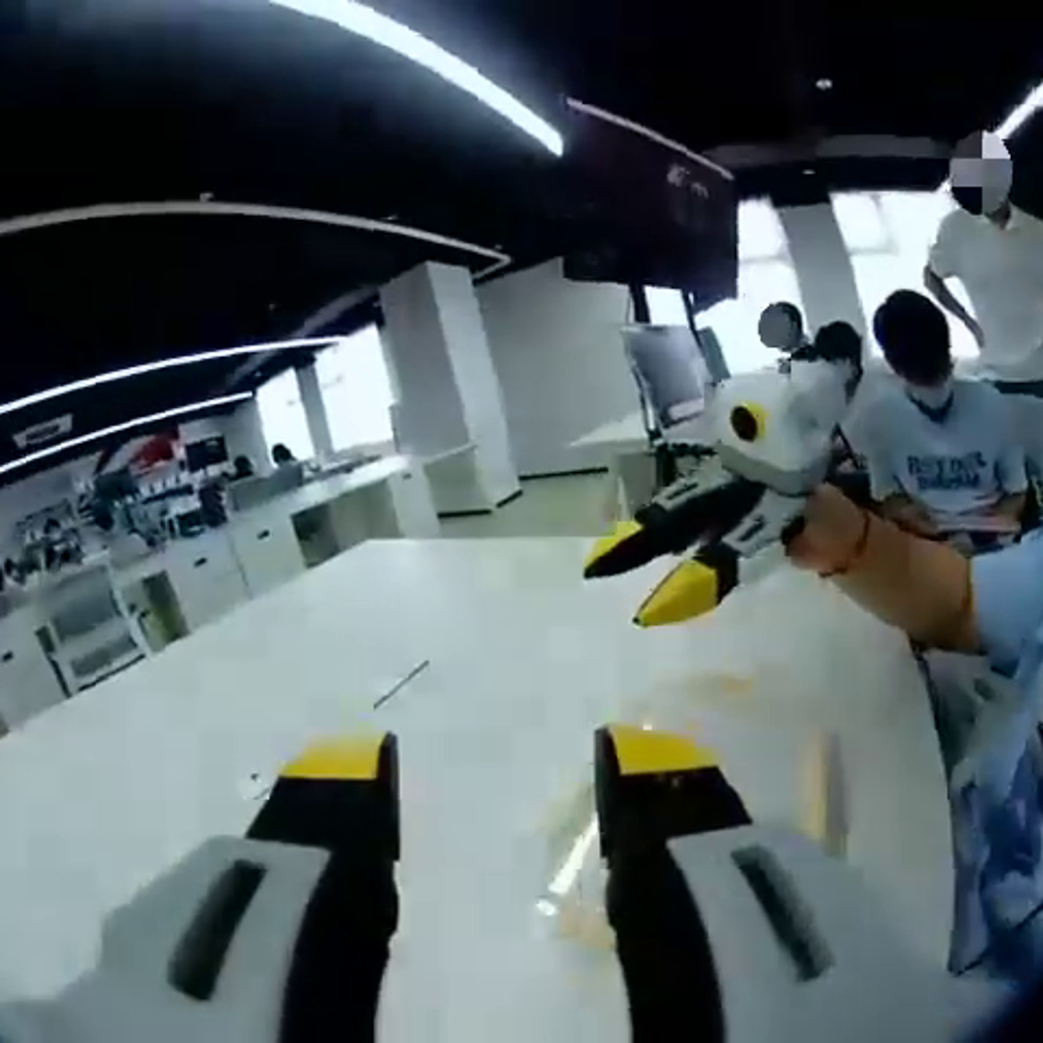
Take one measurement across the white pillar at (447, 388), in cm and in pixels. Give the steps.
Actual size ≈ 101.1 cm
Opposite edges: (397, 398), (495, 379)
Size in the image = √((495 − 397)² + (398 − 379)²) = 100 px
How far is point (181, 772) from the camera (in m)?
0.383
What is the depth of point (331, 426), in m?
5.562
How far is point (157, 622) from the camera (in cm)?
206.5
